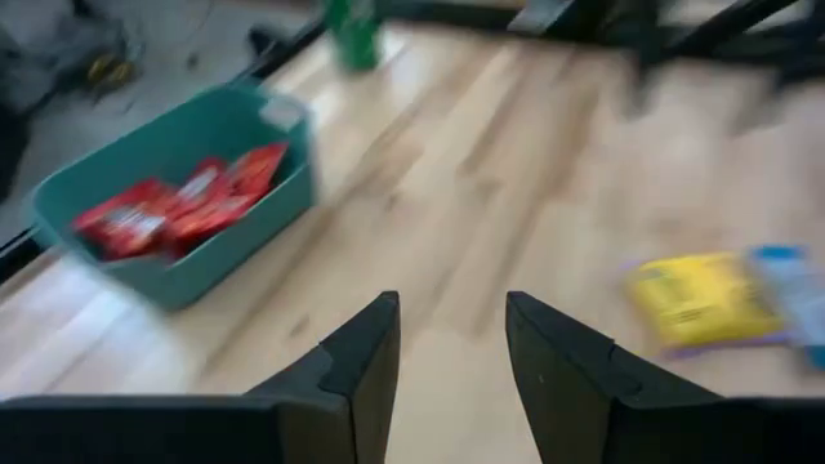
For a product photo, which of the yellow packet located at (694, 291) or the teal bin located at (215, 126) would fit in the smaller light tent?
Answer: The yellow packet.
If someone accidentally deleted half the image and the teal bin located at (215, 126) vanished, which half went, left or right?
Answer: Left.
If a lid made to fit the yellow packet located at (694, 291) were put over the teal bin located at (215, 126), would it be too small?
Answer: Yes.
